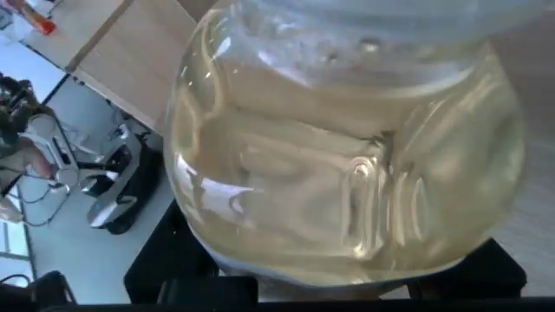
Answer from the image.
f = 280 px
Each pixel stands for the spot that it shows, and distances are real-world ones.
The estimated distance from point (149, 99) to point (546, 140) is 87.5 cm.
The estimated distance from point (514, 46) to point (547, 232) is 27.3 cm.
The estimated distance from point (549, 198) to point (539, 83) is 16.2 cm.
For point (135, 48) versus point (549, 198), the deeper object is point (135, 48).
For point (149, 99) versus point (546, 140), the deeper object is point (149, 99).
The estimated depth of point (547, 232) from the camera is 29.6 cm.
